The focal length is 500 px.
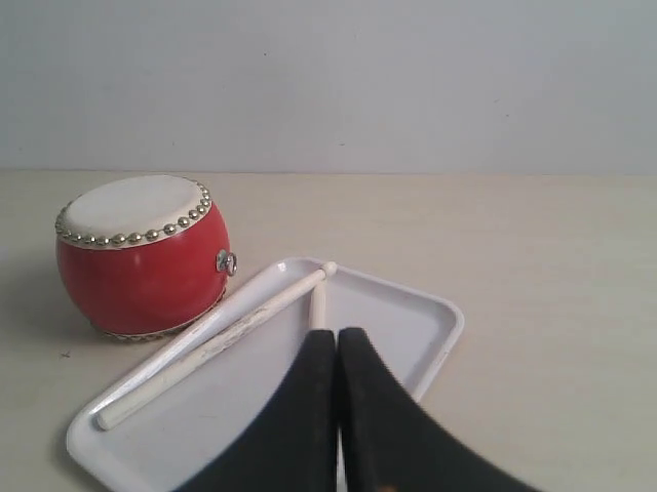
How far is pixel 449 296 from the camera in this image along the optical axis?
450 millimetres

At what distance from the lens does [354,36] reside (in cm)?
58.3

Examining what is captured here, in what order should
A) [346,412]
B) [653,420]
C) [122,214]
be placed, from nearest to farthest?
[346,412] < [653,420] < [122,214]

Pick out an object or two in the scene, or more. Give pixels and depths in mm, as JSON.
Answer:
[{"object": "tray", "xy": [411, 319], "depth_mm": 424}, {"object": "drum", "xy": [139, 271], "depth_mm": 377}]

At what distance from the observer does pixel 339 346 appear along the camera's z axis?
0.105 meters

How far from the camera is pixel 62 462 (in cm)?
32.0

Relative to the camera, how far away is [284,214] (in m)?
0.597

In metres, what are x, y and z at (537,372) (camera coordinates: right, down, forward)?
(0.153, 0.110, 0.370)

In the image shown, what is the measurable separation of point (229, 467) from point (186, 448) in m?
0.292

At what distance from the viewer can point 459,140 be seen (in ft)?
2.098

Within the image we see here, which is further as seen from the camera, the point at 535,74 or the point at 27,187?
the point at 27,187

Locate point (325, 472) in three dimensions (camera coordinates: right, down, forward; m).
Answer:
(0.000, 0.032, 0.066)

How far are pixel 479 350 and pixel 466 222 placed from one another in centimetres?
20.1

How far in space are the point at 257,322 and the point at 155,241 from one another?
0.108m

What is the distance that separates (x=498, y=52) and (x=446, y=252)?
0.239m

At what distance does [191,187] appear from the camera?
424mm

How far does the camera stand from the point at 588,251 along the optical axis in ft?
1.663

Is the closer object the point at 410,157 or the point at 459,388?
the point at 459,388
